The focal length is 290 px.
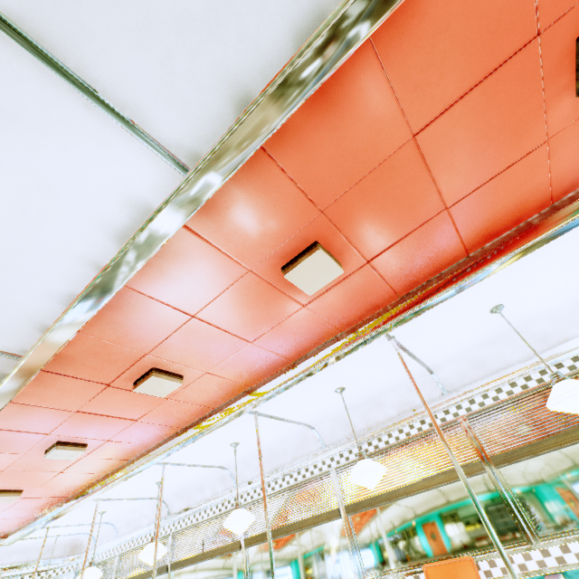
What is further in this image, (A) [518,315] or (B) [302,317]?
(A) [518,315]

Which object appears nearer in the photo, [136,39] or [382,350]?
[136,39]

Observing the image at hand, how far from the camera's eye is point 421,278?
102 inches

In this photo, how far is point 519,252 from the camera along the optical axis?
2271 millimetres

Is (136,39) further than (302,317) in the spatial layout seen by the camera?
No

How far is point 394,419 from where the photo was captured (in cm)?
400

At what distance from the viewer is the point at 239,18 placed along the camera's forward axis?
1084 millimetres

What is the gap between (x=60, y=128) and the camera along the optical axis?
1219mm

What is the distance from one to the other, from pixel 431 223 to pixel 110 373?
3100 mm

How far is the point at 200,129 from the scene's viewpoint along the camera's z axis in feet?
4.34

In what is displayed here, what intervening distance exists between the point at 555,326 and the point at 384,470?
2.55m

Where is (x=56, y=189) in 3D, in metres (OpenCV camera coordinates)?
(-1.12, -0.48, 1.39)

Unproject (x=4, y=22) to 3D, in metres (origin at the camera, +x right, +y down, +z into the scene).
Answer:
(-0.95, -0.89, 0.96)

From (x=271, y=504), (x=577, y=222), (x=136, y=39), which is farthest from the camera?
(x=271, y=504)

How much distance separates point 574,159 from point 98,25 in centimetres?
282

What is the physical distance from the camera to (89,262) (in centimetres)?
171

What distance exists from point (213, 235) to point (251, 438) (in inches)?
146

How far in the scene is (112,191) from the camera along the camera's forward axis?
4.74 feet

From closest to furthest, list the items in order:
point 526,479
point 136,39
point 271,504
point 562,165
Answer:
1. point 136,39
2. point 562,165
3. point 526,479
4. point 271,504

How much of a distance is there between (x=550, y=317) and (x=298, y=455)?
3942 mm

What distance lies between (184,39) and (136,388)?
2.82 meters

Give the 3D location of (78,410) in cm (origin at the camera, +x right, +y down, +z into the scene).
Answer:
(-228, 130, 312)

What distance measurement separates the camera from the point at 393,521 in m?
3.64
